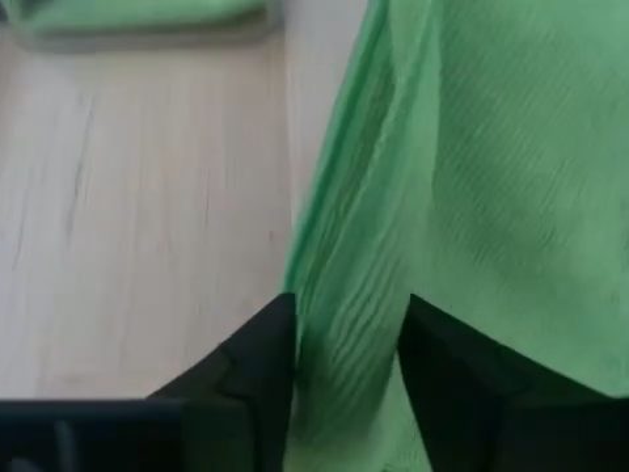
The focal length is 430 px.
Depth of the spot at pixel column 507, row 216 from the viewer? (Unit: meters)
Estimated at 0.165 meters.
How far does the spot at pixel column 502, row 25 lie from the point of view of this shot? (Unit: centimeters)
Approximately 16.9 centimeters.
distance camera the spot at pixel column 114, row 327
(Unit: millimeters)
Close to 166 millimeters.
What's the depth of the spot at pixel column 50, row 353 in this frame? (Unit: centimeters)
That's 16.2 centimeters.
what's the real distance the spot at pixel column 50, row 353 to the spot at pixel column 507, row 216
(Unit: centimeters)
About 18.5 centimeters, straight-line.
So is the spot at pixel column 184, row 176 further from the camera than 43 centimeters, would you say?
no
